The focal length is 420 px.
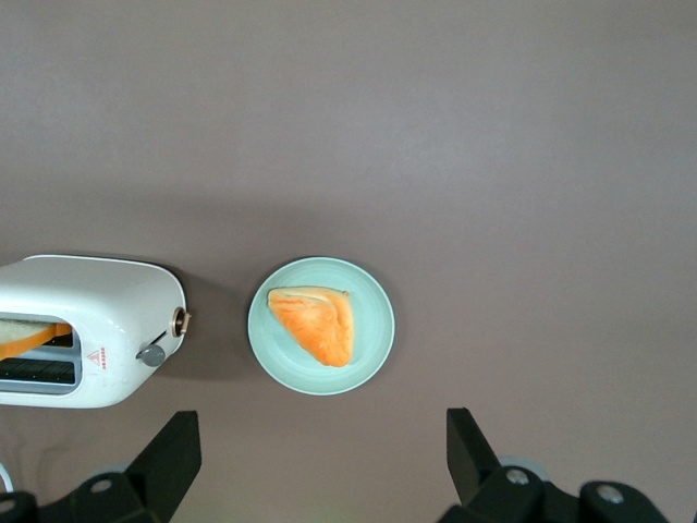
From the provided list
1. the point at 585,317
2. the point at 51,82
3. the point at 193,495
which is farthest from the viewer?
the point at 193,495

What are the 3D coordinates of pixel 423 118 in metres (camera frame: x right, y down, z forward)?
(0.090, -0.186, 0.540)

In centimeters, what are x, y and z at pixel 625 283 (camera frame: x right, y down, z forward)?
(38.8, 3.0, 59.2)

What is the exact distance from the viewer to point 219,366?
608mm

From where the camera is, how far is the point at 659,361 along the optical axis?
61.9 centimetres

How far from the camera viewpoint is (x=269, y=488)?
65.2 centimetres

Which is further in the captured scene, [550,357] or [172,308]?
[550,357]

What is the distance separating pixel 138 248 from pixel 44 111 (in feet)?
0.676

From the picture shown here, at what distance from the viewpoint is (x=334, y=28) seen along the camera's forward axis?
1.696 ft

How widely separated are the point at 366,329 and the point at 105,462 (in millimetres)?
456

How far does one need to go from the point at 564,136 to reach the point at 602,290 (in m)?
0.224

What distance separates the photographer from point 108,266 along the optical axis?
0.528 metres

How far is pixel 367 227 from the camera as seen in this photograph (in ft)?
1.865

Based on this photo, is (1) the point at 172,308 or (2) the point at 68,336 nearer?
(2) the point at 68,336

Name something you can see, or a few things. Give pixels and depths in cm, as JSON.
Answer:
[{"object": "green plate", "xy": [369, 327], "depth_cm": 58.8}, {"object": "cream-white toaster", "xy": [94, 315], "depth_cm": 42.2}]

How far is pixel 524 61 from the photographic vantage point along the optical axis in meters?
0.528

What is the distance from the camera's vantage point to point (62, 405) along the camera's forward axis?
1.453 feet

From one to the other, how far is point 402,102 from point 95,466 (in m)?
0.702
